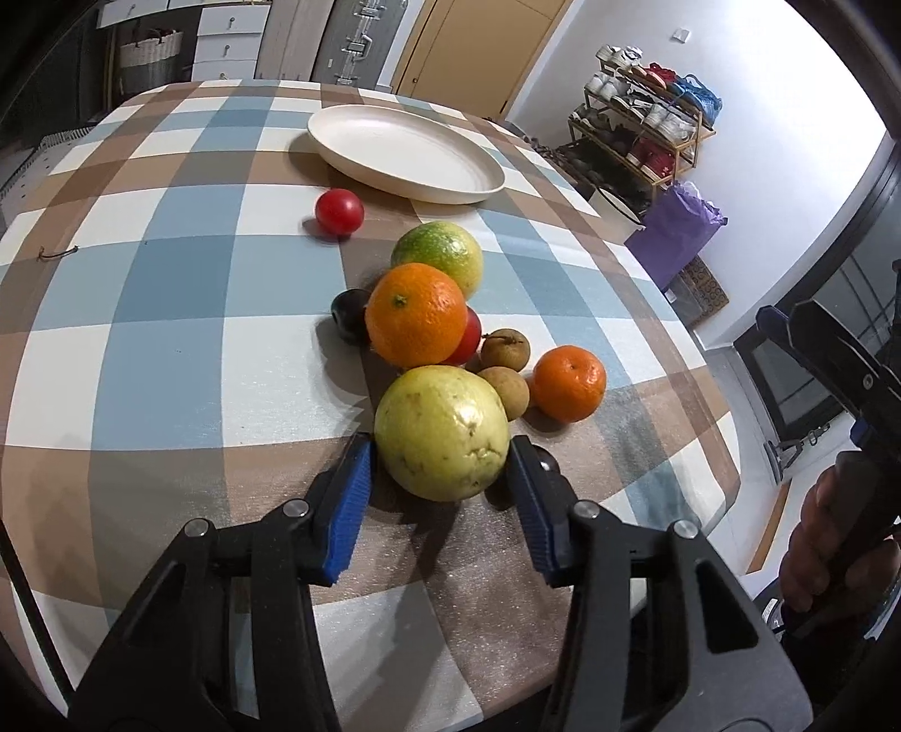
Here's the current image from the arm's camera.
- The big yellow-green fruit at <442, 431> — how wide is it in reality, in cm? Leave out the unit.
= 4.7
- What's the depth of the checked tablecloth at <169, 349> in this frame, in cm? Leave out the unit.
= 12.1
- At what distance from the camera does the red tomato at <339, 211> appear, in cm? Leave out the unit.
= 18.6
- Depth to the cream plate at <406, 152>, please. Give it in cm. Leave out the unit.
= 31.0
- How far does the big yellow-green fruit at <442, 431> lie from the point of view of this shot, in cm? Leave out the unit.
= 10.4
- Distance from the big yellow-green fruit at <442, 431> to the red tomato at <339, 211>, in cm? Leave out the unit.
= 14.8
